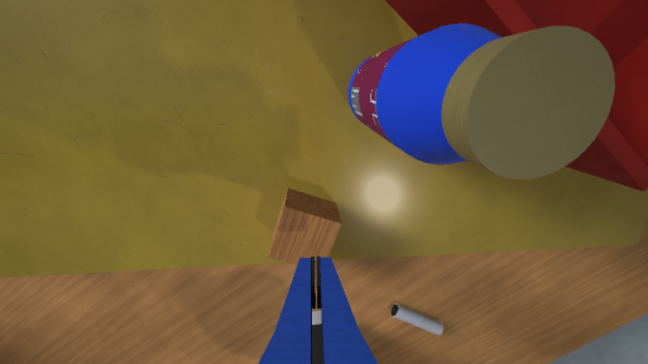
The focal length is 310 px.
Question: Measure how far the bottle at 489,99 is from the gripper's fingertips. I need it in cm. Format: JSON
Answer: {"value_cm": 11.4}

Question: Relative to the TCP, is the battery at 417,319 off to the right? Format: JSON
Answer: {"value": true}

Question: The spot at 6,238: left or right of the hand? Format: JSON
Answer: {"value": "left"}

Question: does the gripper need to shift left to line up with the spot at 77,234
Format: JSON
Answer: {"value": true}

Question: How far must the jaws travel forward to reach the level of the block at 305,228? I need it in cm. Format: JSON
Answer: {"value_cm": 3.4}

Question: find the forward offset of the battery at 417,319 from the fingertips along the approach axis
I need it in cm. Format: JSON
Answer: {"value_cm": 5.3}

